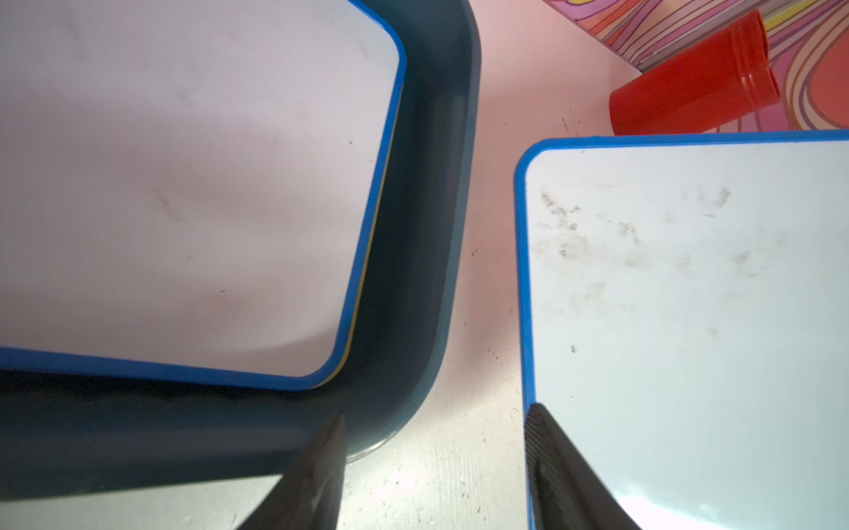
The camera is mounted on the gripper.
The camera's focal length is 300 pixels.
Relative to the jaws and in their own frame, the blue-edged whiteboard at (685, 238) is 14.0 cm to the right, 2.7 cm up and 8.4 cm forward.
